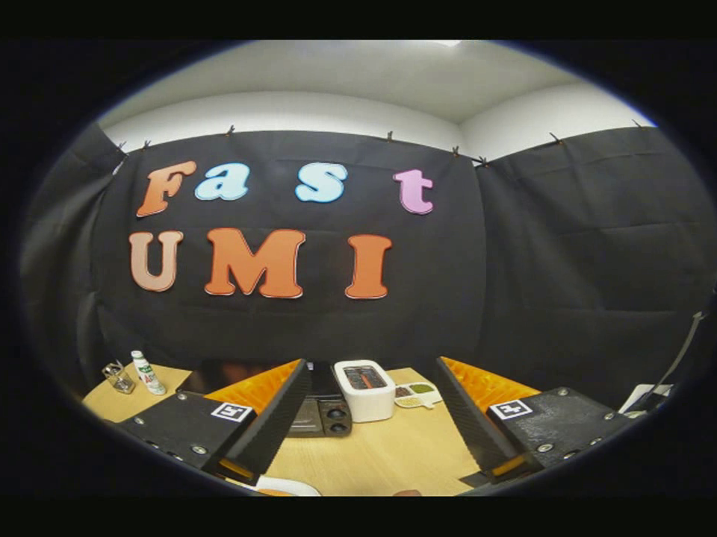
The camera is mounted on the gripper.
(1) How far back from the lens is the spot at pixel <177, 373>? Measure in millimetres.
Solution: 705mm
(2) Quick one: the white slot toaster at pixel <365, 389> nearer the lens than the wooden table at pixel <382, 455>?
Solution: nope
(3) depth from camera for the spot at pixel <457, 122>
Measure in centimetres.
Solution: 160.2cm
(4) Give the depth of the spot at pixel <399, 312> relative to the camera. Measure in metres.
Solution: 0.926m
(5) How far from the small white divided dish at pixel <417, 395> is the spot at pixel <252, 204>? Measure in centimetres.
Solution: 97.2cm
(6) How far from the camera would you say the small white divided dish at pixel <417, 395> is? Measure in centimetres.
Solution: 65.9cm
